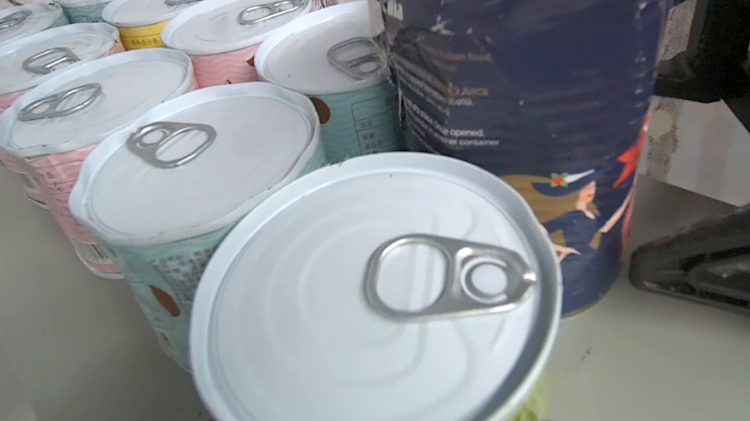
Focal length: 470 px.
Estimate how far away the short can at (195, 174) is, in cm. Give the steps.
Real size: about 7.4 cm
Endpoints: (127, 280), (255, 83)
Size in pixels = sqrt((255 - 127)^2 + (280 - 83)^2) = 235 px
Depth = focal length * real size / size in pixels = 470 * 7.4 / 235 = 14.8 cm
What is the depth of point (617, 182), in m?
0.121
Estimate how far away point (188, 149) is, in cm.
15.0
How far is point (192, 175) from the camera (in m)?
0.140
